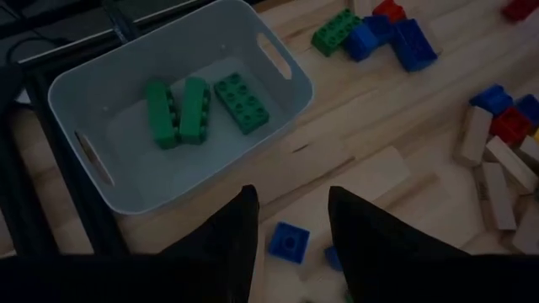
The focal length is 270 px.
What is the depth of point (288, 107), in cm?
30.4
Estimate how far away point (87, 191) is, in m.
0.257
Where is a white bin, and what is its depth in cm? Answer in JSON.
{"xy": [278, 80], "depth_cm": 29.0}
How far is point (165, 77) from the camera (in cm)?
29.9
